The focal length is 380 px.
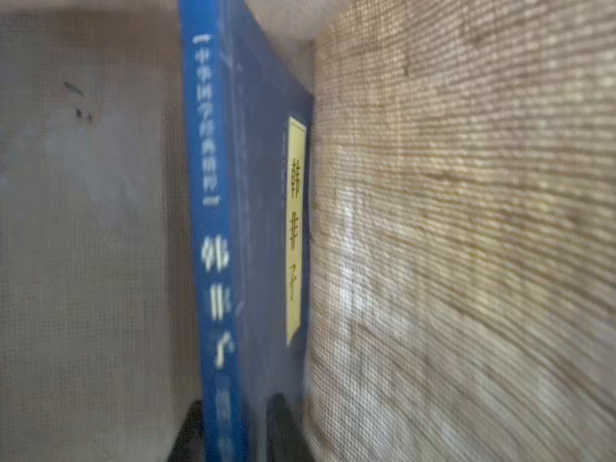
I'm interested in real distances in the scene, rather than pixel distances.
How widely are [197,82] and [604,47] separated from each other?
0.07 meters

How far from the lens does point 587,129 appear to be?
7.6cm

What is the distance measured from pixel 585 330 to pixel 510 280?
1.6cm

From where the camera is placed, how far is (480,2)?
89 mm

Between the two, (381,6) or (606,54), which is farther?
(381,6)

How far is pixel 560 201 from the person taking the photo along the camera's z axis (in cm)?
8.3

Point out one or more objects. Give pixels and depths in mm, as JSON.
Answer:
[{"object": "navy book", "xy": [218, 142], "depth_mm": 64}]

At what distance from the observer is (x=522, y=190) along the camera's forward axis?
3.52 inches

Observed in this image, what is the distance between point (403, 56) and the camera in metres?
0.11

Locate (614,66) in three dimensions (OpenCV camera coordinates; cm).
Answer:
(5.0, -2.6, 7.1)

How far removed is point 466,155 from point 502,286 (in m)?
0.03

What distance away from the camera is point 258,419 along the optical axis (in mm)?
85

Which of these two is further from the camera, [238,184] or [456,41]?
[456,41]

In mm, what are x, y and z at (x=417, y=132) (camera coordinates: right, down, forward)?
(30, -26, 113)

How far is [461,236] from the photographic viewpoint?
10.6cm

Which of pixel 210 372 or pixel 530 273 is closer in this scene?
pixel 210 372

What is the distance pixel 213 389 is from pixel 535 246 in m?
0.07

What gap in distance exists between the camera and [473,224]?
10.2cm
